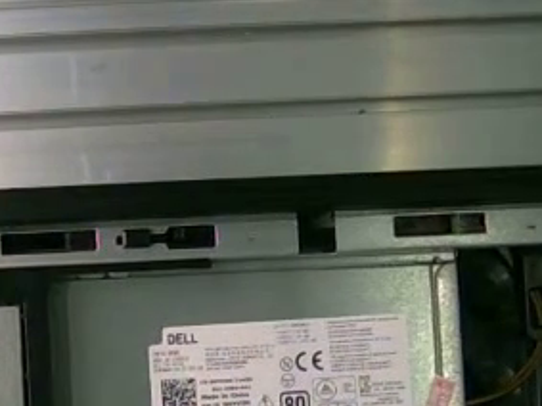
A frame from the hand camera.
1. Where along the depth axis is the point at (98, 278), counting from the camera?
The camera is 215 mm from the point at (98, 278).
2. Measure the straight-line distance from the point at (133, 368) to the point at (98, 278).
About 28 mm.
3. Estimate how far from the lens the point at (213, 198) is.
Around 212 mm.
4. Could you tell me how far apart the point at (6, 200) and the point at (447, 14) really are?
Estimated: 293 mm.
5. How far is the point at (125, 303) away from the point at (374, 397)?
They're about 78 mm apart.
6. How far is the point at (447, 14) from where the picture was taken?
It's about 429 mm away.
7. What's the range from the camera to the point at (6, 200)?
That's 202 mm.
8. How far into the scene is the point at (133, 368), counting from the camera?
I'd say 213 mm.
